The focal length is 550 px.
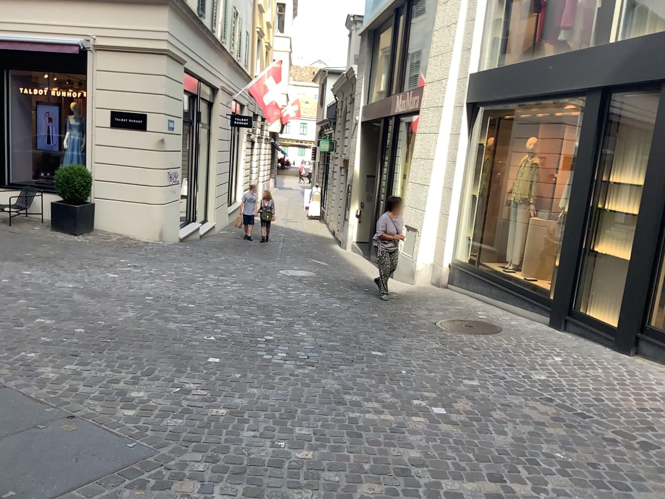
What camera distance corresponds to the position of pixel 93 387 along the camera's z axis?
11.8 ft

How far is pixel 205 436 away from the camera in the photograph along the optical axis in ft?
9.84

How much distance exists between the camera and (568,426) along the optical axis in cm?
354

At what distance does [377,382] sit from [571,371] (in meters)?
1.88

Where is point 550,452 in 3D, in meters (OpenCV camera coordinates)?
(1.27, 1.15, 3.12)

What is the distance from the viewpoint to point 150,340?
4.72m

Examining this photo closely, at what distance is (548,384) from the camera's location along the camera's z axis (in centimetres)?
438

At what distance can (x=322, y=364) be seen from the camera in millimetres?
4520

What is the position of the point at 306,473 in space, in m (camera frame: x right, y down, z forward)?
(-0.10, 1.08, 2.67)

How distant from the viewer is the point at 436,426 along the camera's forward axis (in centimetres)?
339

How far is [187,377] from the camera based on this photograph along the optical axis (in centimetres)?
393

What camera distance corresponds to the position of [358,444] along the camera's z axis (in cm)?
304

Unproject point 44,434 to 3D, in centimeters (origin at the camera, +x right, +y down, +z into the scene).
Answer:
(-147, 96, 287)

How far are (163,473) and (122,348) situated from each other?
209cm
